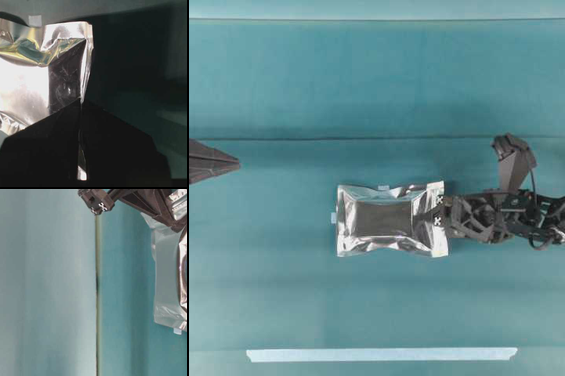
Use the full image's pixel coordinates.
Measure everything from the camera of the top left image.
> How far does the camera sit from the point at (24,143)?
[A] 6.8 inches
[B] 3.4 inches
B
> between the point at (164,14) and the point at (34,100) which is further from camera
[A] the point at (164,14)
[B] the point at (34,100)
B
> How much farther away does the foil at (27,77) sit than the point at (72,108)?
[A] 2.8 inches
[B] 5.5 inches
A
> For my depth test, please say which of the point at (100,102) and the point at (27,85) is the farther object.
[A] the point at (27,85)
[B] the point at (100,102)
A
